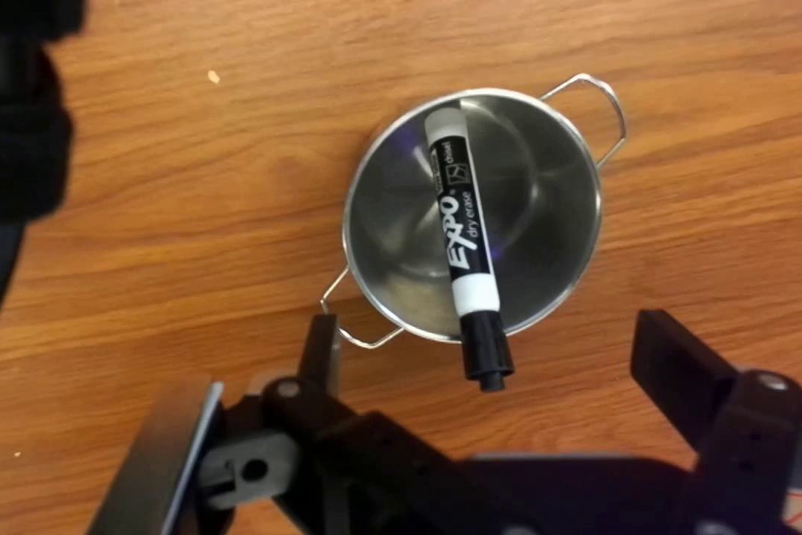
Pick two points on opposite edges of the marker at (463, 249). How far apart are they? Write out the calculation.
Actual size ≈ 1.6 cm
Opposite edges: (446, 253), (488, 245)
Size in pixels = sqrt((488 - 446)^2 + (253 - 245)^2) = 43 px
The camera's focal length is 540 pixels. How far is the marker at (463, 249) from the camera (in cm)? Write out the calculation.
Distance from the camera = focal length * actual size / size in pixels = 540 * 1.6 / 43 = 20.1 cm
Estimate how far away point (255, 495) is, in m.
0.11
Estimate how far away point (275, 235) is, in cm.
26.8
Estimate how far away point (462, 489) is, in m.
0.08
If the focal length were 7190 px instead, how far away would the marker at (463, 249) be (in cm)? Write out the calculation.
Distance from the camera = focal length * actual size / size in pixels = 7190 * 1.6 / 43 = 267.5 cm
